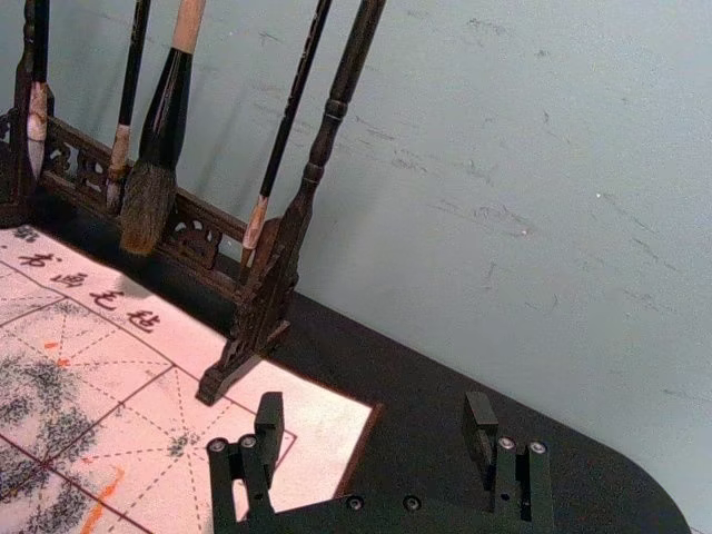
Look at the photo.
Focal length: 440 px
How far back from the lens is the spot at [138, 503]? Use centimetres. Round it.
22
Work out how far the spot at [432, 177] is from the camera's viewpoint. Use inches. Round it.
15
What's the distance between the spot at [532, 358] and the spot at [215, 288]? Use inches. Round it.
11
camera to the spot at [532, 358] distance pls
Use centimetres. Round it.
40
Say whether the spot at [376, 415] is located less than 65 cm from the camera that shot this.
yes
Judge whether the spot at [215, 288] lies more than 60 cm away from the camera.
no
